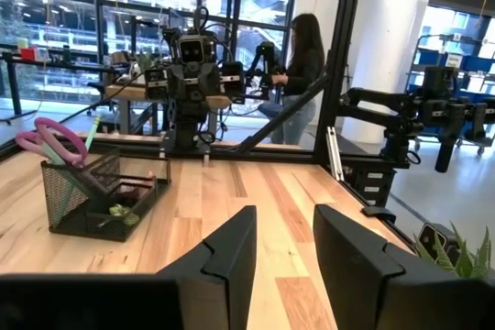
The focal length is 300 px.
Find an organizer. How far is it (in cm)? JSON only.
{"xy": [80, 204], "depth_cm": 39.6}
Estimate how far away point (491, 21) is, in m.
4.132
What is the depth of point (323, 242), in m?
0.094
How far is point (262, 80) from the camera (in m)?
2.351
